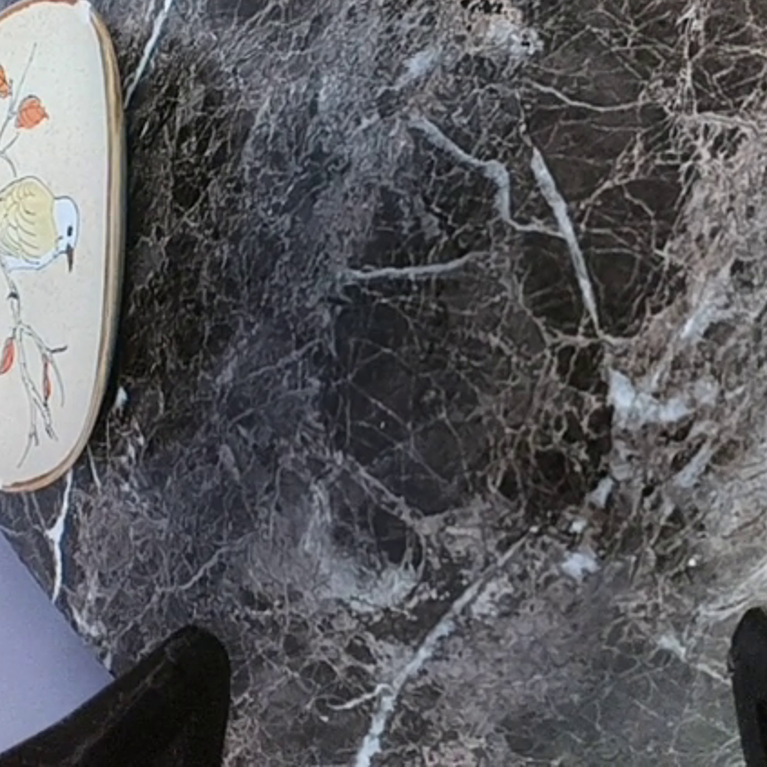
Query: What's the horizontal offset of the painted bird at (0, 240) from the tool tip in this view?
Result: Left: 0.196 meters
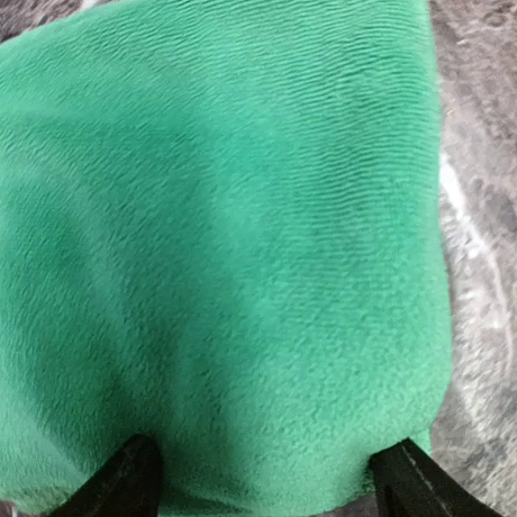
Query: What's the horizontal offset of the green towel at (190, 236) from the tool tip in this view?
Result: Left: 0.018 meters
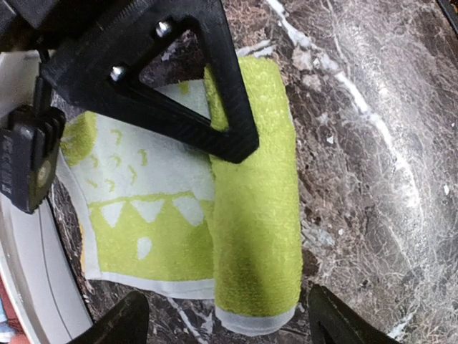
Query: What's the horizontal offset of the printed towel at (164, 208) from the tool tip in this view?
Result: Left: 0.036 meters
